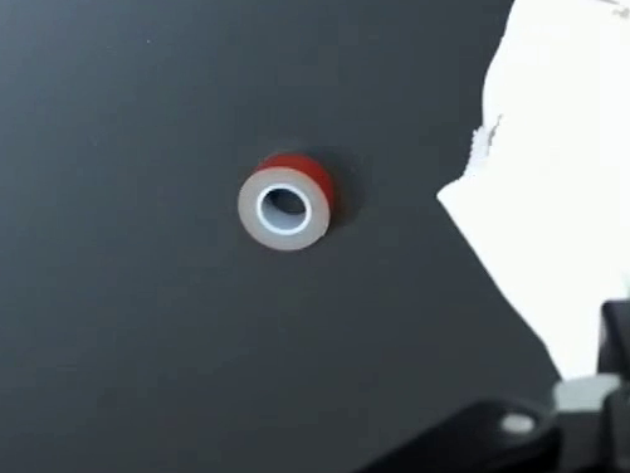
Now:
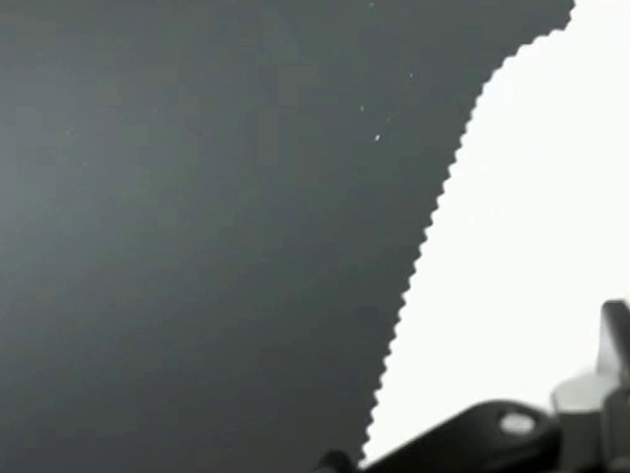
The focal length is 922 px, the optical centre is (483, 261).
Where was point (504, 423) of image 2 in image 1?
on the gripper
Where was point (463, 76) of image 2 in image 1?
out of view
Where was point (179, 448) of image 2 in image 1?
[362, 29]
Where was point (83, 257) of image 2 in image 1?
out of view
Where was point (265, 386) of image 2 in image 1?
out of view
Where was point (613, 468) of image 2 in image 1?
on the gripper
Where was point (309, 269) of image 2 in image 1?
out of view
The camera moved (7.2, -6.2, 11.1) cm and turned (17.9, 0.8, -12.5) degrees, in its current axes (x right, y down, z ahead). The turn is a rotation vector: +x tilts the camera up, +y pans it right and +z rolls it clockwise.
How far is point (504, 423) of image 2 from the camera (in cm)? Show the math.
Match in image 1: it moves with the camera, so can't triangulate
Depth ≈ 11.9 cm
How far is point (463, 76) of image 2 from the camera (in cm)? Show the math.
Match in image 1: out of view, so can't triangulate
Depth ≈ 37.1 cm
